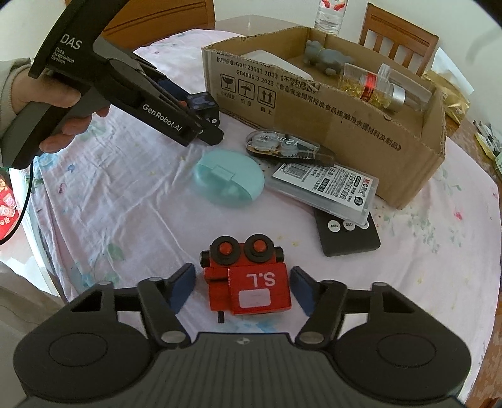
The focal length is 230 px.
the red toy train located at (251, 282) is the destination; in depth from the camera, the black train located at (202, 104) goes closer
In this photo, the way the black timer must go, left or right, to reach the red toy train located at (251, 282) is left.
Carrying the box located at (345, 126) to the black train located at (202, 104) means a horizontal move to the left in the frame.
Since the tape dispenser won't move, the black train located at (202, 104) must go to the right in the image to meet it.
Measured against the box located at (345, 126), the teal oval case located at (227, 179) falls to the left in the image.
Along the image's vertical axis, the red toy train located at (251, 282) is displaced from the teal oval case located at (227, 179) in this direction: down.
